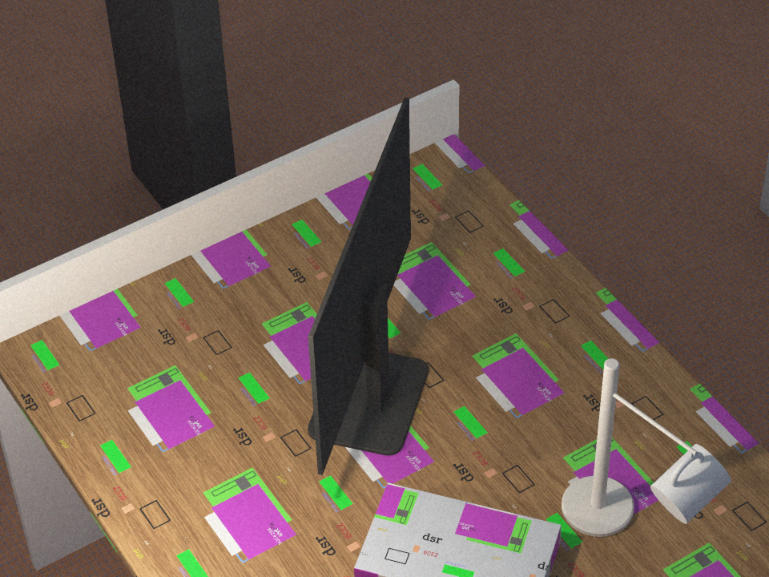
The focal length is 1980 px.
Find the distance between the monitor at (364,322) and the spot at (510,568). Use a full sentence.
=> The actual distance between the monitor at (364,322) and the spot at (510,568) is close to 0.47 m.
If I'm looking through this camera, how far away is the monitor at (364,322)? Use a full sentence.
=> The distance from the camera to the monitor at (364,322) is 3.29 m.
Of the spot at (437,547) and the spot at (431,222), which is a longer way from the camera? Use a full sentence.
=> When the spot at (437,547) and the spot at (431,222) are compared by camera distance, the farther is the spot at (431,222).
